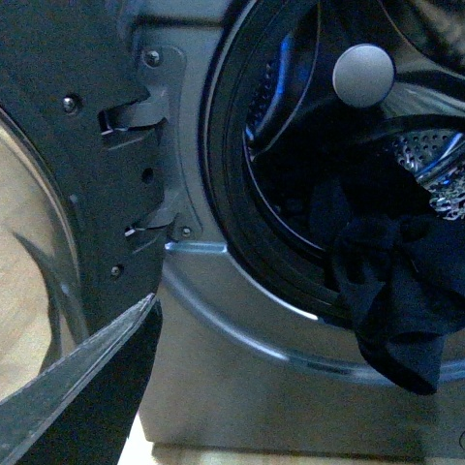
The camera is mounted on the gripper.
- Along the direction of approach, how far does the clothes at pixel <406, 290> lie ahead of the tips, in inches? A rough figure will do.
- Around 9 in
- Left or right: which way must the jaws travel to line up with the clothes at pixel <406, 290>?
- Right
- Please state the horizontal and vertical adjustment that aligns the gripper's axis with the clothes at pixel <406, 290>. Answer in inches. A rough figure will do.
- Right by 5 in, then down by 7 in
